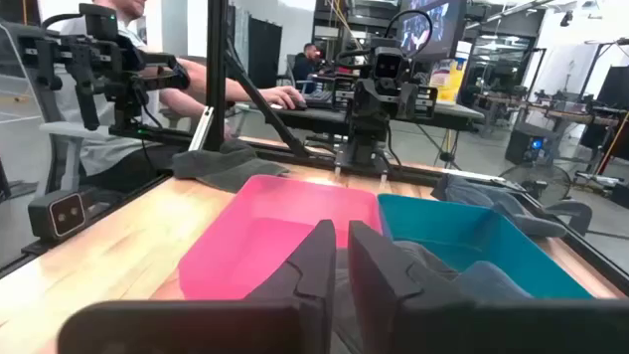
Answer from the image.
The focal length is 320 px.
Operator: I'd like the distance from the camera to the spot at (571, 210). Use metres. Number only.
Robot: 0.629
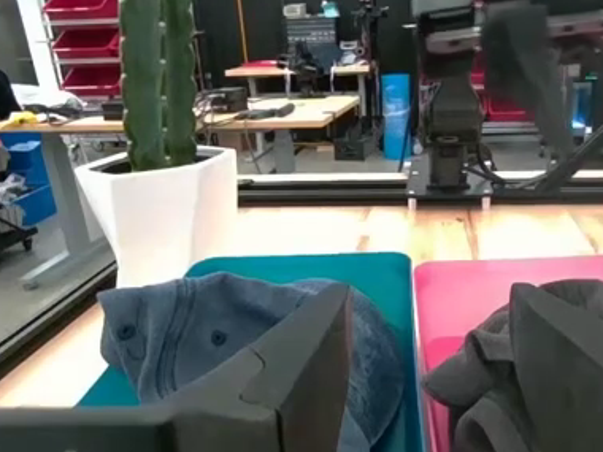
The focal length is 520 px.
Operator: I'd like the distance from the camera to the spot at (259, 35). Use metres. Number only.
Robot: 4.485
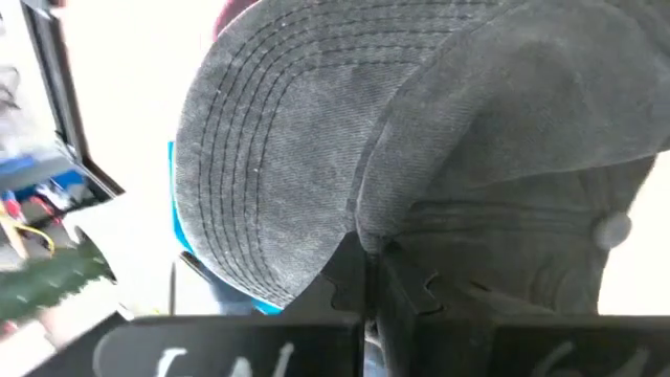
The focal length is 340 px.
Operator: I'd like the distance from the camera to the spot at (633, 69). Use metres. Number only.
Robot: 0.093
